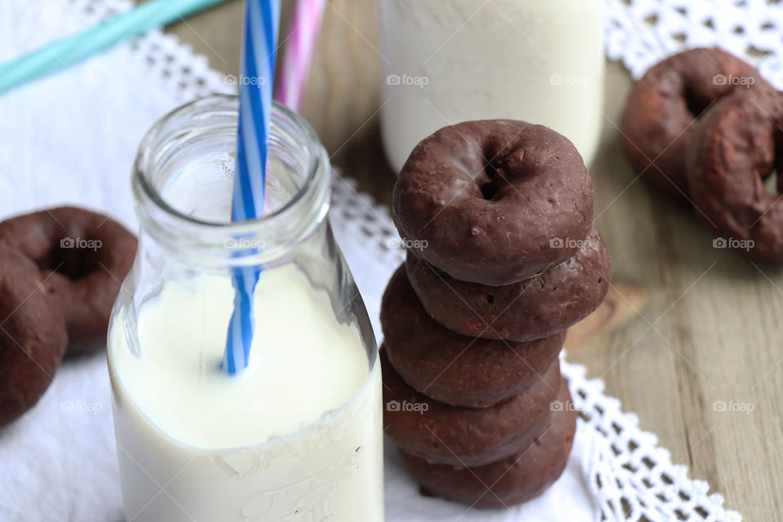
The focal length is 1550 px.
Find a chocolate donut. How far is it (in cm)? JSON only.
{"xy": [518, 298], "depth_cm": 42.0}
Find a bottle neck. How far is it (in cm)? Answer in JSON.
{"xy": [206, 187], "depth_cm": 40.1}
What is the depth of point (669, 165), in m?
0.572
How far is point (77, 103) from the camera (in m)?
0.588
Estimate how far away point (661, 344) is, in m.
0.536
